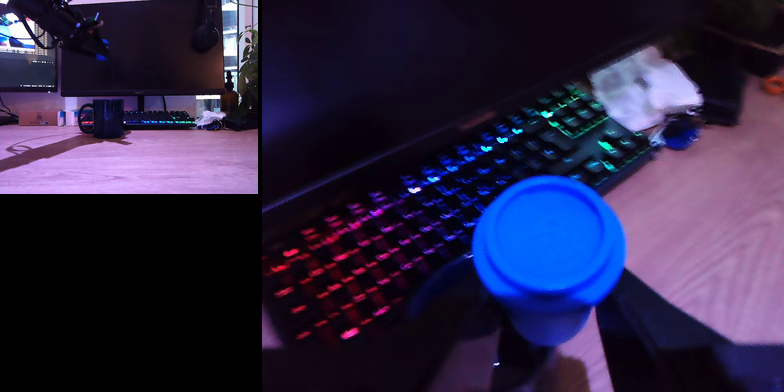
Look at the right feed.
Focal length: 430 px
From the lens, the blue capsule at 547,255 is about 4 inches away.
